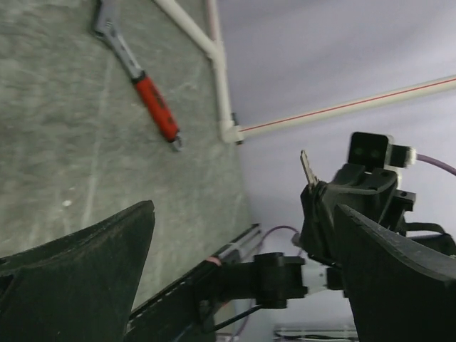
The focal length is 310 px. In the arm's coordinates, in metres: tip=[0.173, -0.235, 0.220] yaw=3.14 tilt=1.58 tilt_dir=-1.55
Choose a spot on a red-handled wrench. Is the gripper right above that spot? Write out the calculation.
Red-handled wrench: at (106, 32)
Spot straight below the gripper: left of the picture
Error right in the picture ≈ -0.011 m (as if seen from straight overhead; perspective puts the point's pixel right of the landing spot)
Error up in the picture ≈ 0.281 m
Picture right, in the arm's axes = (cos(yaw), sin(yaw)) = (cos(3.14), sin(3.14)) = (-1.000, 0.002)
Picture up, in the arm's axes = (-sin(yaw), cos(yaw)) = (-0.002, -1.000)
Move = error right * picture right + error up * picture up = -0.011 * (-1.000, 0.002) + 0.281 * (-0.002, -1.000) = (0.010, -0.281) m
New position = tip + move = (0.173, -0.235) + (0.010, -0.281) = (0.183, -0.516) m
Length of the move = sqrt(0.010^2 + (-0.281)^2) = 0.281 m
Lined up (within 0.02 m)? 0.281 >= 0.02, so no
